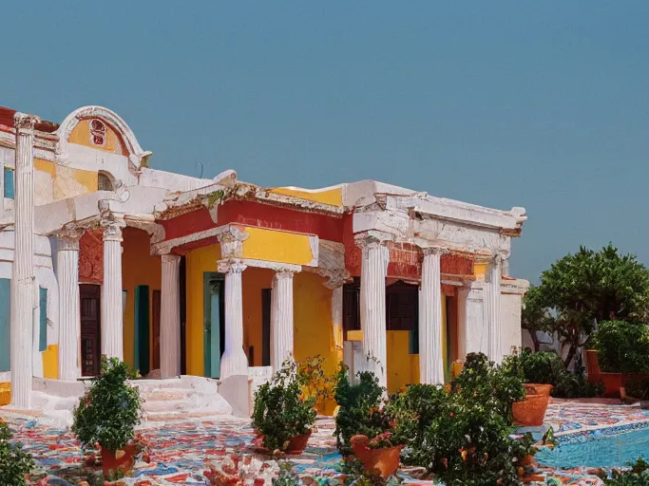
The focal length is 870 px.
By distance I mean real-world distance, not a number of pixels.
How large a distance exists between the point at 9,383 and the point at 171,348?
311 centimetres

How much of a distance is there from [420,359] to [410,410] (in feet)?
25.1

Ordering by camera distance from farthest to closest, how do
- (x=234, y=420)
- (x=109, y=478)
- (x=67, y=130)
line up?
(x=67, y=130), (x=234, y=420), (x=109, y=478)

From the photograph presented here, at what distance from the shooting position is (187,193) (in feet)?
52.5

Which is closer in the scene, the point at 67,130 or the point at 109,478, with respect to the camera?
the point at 109,478

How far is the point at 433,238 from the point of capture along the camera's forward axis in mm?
17672

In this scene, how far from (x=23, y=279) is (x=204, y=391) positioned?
12.8 ft

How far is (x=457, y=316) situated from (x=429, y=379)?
4198 millimetres

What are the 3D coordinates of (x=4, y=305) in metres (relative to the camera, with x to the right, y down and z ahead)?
(-6.07, 1.18, 16.10)

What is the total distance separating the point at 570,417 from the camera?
1551 centimetres

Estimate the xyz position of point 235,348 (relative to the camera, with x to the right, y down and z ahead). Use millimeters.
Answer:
(-1570, 1863, 15153)

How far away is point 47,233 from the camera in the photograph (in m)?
16.4

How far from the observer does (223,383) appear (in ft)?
49.0

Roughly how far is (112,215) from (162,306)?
2.78 metres

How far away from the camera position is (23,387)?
601 inches

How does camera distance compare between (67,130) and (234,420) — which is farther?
(67,130)

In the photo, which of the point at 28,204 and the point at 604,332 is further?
the point at 604,332

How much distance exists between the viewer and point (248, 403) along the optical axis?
1448 centimetres

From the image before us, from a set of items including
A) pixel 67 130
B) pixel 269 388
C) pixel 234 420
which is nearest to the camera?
pixel 269 388

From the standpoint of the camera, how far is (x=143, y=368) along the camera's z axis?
61.7 ft

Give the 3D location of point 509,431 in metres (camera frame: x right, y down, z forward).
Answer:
(1.74, 1.78, 8.28)

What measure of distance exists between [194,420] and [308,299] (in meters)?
5.38

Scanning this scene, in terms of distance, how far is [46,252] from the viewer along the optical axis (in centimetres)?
1662
